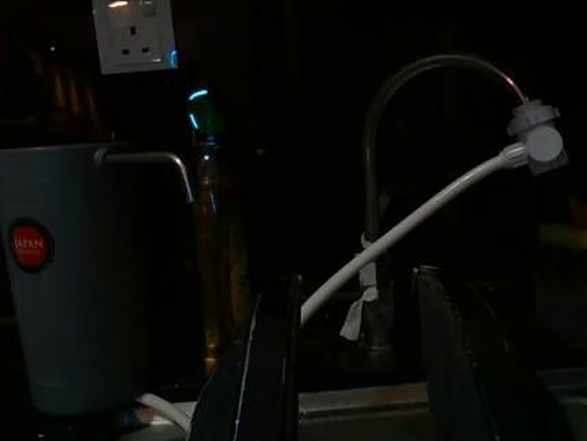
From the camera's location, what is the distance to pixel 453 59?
47.0cm

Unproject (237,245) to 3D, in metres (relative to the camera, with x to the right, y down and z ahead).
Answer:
(-0.056, 0.025, 0.561)

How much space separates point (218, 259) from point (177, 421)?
152 millimetres

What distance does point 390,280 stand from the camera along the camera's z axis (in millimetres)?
519

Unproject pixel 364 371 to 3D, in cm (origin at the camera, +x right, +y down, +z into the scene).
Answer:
(6.8, 14.3, 52.5)

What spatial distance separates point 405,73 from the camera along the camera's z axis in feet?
1.591

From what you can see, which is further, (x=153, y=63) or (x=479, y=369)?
(x=153, y=63)

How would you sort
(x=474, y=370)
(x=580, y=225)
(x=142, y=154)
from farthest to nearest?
(x=580, y=225) > (x=142, y=154) > (x=474, y=370)

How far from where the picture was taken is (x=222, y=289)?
556 millimetres

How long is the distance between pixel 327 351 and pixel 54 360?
25.7 centimetres

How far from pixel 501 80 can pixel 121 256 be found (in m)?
0.359

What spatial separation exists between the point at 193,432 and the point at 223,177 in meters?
0.473

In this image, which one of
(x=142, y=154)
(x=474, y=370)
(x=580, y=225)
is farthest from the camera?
(x=580, y=225)

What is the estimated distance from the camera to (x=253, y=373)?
0.252 feet

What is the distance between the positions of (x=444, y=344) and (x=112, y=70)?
1.828 ft

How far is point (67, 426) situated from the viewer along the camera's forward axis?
19.15 inches

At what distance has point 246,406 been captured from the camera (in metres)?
0.072

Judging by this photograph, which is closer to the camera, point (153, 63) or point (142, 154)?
point (142, 154)

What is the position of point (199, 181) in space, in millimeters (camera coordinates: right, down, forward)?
(-89, -37, 530)

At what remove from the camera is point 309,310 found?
434 millimetres

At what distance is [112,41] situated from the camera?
0.568 meters
